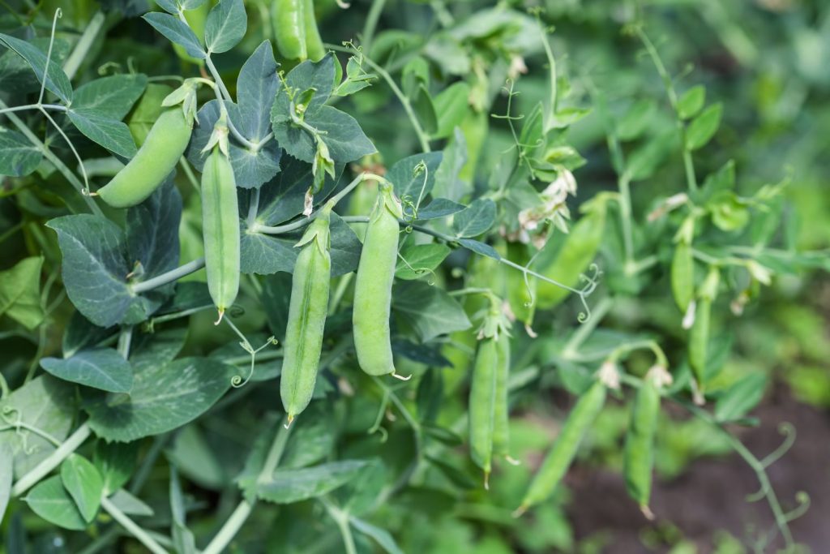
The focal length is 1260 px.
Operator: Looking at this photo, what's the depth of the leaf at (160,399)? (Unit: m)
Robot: Around 0.502 m.
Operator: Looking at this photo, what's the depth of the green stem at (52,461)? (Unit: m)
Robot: Around 0.500 m.
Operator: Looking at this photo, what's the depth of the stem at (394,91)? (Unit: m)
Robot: Around 0.578 m.
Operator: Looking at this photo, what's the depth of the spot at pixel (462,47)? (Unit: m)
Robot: Around 0.598 m.
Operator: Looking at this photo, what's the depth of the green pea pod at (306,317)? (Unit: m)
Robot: Around 0.440 m.
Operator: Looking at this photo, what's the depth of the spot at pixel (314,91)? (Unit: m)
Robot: Around 0.442 m.
